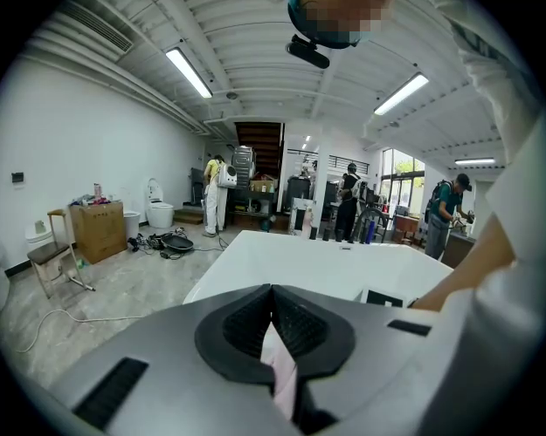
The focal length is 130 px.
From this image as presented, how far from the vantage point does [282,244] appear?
33.16 inches

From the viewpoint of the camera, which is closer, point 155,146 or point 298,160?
point 155,146

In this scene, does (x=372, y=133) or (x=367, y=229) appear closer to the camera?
(x=367, y=229)

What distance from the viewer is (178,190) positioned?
3164 mm

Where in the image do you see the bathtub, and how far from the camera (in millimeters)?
(323, 262), 809 millimeters

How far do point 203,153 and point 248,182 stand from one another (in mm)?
2331

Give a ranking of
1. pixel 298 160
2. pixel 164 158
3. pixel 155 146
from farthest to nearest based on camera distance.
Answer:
pixel 298 160 > pixel 164 158 > pixel 155 146

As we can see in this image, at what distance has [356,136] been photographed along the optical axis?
2.78 meters

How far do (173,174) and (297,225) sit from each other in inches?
132.16

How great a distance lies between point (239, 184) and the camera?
3.28m

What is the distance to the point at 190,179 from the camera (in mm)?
3587

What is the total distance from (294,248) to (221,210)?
6.430 feet

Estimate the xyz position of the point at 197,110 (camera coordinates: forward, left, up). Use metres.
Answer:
(2.471, 1.857, 2.716)

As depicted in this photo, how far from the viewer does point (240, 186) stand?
3.28m

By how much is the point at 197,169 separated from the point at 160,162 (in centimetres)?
134.2

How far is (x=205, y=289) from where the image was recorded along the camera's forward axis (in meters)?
0.34

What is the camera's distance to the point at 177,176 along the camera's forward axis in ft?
9.96

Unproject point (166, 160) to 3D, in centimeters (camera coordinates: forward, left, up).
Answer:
(250.6, 256.2, 139.6)
